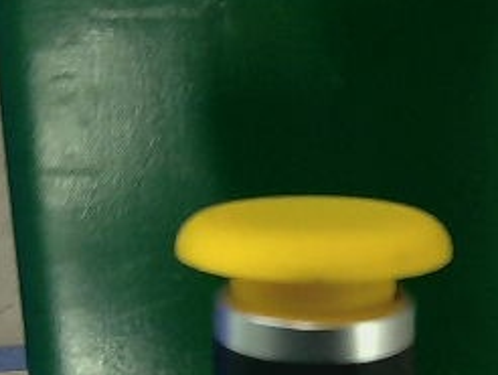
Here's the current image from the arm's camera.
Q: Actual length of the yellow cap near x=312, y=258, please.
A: 4.8 cm
